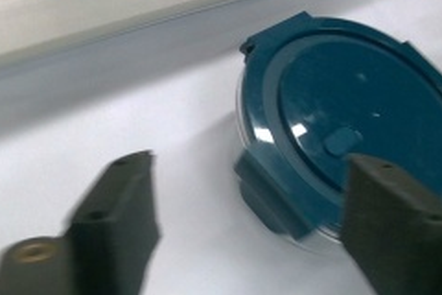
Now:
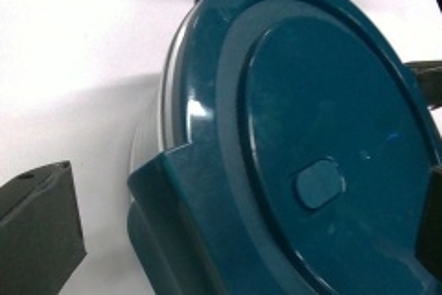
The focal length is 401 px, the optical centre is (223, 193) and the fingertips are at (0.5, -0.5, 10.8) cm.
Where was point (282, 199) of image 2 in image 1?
[318, 156]
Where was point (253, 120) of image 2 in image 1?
[290, 119]
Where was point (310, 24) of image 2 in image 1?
[317, 48]
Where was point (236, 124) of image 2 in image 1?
[281, 124]
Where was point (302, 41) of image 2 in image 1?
[314, 61]
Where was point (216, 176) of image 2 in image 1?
[276, 154]
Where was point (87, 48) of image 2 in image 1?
[191, 111]
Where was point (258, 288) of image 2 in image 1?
[315, 202]
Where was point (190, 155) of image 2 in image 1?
[260, 147]
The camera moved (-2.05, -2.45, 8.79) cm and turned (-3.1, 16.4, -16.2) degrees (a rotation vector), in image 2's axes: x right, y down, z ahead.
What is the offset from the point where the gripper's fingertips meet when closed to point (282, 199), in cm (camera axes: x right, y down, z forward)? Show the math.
Same point in image 1: (318, 156)
Lens distortion: small
Without the rotation = (318, 156) rotated by (3.1, -16.4, 16.2) degrees = (213, 147)
Parallax in x = 213 - 282 = -69 px
Pixels from centre = 213 - 223 = -10 px
Depth = (focal length * move right - pixels from centre * move ahead) / parallax = (401 * (-2.05) - (-10) * 8.79) / (-69) = (-822.05 - (-87.9)) / (-69) = -734.15 / (-69) = 10.6 cm
Right of the camera = (x - centre x) * depth / focal length = (282 - 223) * 10.6 / 401 = 1.6 cm
Down from the camera = (y - centre y) * depth / focal length = (199 - 193) * 10.6 / 401 = 0.2 cm
From the fingertips = (right, down, depth) - fingertips = (1.6, 0.2, 10.6) - (0.5, -0.5, 10.8) = (1.1, 0.7, -0.2) cm
Between the fingers? yes
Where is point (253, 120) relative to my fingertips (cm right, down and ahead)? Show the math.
Same point in image 1: (290, 119)
Lens distortion: small
Without the rotation = (290, 119) rotated by (3.1, -16.4, 16.2) degrees = (197, 103)
Parallax in x = 197 - 253 = -56 px
Pixels from centre = 197 - 223 = -26 px
Depth = (focal length * move right - pixels from centre * move ahead) / parallax = (401 * (-2.05) - (-26) * 8.79) / (-56) = (-822.05 - (-228.54)) / (-56) = -593.51 / (-56) = 10.6 cm
Right of the camera = (x - centre x) * depth / focal length = (253 - 223) * 10.6 / 401 = 0.8 cm
Down from the camera = (y - centre y) * depth / focal length = (120 - 193) * 10.6 / 401 = -1.9 cm
From the fingertips = (right, down, depth) - fingertips = (0.8, -1.9, 10.6) - (0.5, -0.5, 10.8) = (0.3, -1.4, -0.2) cm
Between the fingers? maybe
